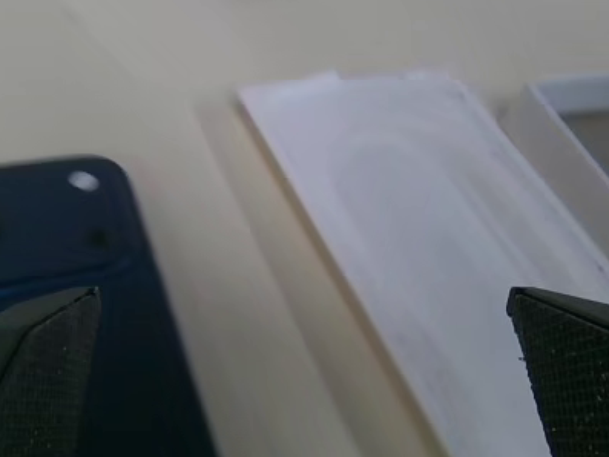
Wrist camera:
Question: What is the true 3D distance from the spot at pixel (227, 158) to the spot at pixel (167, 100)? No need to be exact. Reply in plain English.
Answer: The 3D distance between the spot at pixel (227, 158) and the spot at pixel (167, 100) comes to 3 centimetres.

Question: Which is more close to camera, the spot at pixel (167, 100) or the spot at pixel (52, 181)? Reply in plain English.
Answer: Checking the spot at pixel (167, 100) against the spot at pixel (52, 181), the one with less depth is the spot at pixel (52, 181).

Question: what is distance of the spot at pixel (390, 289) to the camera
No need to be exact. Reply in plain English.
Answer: The camera sees the spot at pixel (390, 289) at a depth of 18 centimetres.

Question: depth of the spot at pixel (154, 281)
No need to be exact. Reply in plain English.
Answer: Seen from the camera, the spot at pixel (154, 281) lies at a depth of 15 centimetres.

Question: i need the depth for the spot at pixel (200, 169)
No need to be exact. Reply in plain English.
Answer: The z-distance from the camera to the spot at pixel (200, 169) is 19 centimetres.

